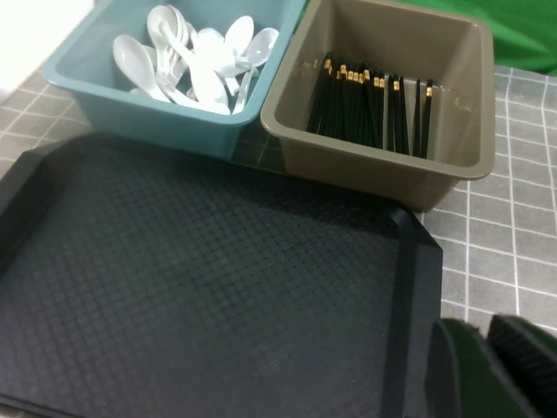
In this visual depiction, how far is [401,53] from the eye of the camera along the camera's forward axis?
0.694 metres

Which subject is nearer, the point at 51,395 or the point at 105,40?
the point at 51,395

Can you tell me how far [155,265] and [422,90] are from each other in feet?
1.380

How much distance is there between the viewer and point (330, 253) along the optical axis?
1.656ft

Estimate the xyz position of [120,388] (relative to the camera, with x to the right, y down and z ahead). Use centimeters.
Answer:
(-12.5, 14.2, 41.7)

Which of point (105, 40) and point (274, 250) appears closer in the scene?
point (274, 250)

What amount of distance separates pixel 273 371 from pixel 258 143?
0.950ft

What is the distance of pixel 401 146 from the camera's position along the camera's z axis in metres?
0.620

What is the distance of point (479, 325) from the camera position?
1.512 ft

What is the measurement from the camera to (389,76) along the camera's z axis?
2.332 feet

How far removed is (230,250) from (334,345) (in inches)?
5.38

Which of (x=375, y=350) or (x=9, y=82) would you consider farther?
(x=9, y=82)

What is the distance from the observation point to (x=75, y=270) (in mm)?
491

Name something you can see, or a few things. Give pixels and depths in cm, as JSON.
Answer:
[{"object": "grey table", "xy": [544, 203], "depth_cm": 56.7}]

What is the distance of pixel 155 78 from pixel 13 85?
0.163 metres

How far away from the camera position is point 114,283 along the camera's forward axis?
1.579 feet

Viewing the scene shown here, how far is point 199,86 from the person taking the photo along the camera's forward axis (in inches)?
25.28

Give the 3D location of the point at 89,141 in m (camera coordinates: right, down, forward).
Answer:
(-0.208, -0.074, 0.587)
